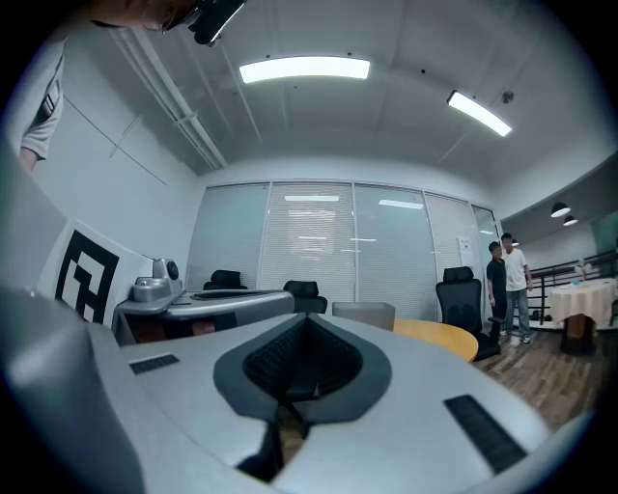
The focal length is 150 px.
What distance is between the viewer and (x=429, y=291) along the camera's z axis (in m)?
1.423

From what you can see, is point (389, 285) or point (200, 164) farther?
point (200, 164)

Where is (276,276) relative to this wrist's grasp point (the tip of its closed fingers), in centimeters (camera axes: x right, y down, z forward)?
(-35.9, 30.9, 144.7)

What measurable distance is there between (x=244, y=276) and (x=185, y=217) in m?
1.251

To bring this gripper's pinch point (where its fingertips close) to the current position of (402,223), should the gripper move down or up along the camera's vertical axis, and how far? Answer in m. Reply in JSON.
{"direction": "up", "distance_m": 0.306}

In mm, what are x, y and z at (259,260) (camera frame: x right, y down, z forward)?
(-575, 198, 1593)

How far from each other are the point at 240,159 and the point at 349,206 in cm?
181.0

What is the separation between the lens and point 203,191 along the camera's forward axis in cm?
187.0

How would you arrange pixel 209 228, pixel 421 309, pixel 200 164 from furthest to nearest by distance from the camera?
pixel 200 164
pixel 209 228
pixel 421 309

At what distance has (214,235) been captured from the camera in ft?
5.559

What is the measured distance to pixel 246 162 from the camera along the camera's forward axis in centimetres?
196.1

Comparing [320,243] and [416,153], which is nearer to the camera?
[320,243]

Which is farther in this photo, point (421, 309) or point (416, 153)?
point (416, 153)

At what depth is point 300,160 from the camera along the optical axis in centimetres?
192.2

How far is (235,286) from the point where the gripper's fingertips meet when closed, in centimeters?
158.5

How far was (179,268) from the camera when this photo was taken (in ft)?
4.990

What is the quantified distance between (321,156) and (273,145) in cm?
80.3

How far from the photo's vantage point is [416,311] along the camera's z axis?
1384 mm

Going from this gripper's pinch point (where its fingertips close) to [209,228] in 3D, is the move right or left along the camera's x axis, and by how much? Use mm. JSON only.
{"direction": "left", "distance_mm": 1350}

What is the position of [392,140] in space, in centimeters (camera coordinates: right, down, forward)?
(142.5, -178.7, 201.0)

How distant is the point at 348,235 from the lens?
5.386 feet

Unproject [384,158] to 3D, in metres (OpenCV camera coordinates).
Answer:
(1.145, -1.302, 1.907)

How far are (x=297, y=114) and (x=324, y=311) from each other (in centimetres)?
283.8

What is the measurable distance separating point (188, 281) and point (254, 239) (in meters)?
1.081

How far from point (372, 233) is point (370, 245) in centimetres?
14.5

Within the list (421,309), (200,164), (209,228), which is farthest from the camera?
(200,164)

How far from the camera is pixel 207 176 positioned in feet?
6.389
